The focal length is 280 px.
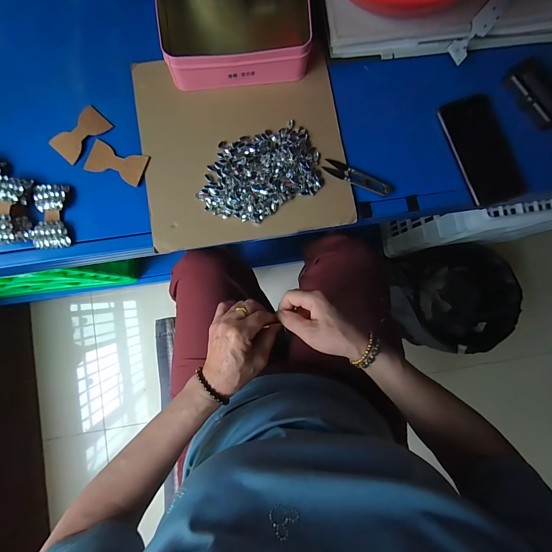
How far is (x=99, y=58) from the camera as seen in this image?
1.348ft

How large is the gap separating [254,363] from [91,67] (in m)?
0.491

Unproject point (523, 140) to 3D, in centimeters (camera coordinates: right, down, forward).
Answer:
(36.9, -20.3, 42.9)

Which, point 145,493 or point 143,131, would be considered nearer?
point 145,493

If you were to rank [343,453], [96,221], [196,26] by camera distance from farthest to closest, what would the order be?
[196,26]
[96,221]
[343,453]

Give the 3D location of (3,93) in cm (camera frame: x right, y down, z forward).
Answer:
(-40.2, -26.8, 39.8)

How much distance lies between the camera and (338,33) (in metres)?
0.388

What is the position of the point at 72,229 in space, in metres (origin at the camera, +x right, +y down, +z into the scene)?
(-0.283, -0.065, 0.385)

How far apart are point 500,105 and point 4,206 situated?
2.355 feet

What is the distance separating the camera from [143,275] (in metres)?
0.903

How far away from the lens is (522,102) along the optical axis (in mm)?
427

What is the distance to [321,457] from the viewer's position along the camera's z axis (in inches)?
9.31

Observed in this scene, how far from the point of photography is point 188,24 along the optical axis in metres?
0.478

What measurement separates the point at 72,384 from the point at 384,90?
1.643m

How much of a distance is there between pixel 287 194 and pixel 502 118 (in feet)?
1.129

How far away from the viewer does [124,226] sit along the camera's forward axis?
0.391m

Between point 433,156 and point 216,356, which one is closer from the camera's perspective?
point 216,356

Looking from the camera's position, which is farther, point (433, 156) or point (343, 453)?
point (433, 156)

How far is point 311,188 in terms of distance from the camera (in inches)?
15.88

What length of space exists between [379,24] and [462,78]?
0.491ft

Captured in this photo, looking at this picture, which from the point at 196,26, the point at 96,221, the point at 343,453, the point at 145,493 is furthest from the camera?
the point at 196,26

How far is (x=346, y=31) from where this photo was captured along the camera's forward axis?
1.264 feet

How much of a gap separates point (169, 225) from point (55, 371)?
112.6 centimetres
